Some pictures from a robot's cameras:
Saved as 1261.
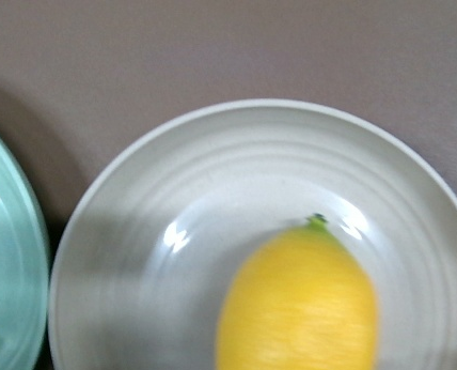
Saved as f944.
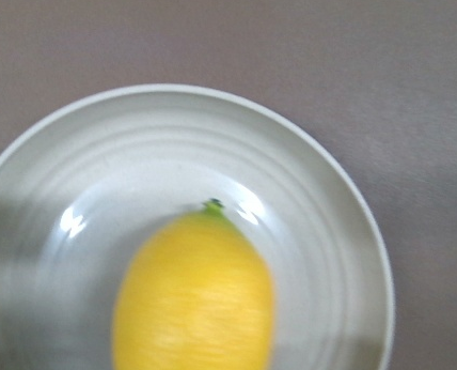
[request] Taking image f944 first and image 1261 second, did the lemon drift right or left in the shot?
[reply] right
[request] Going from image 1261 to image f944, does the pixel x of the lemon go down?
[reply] yes
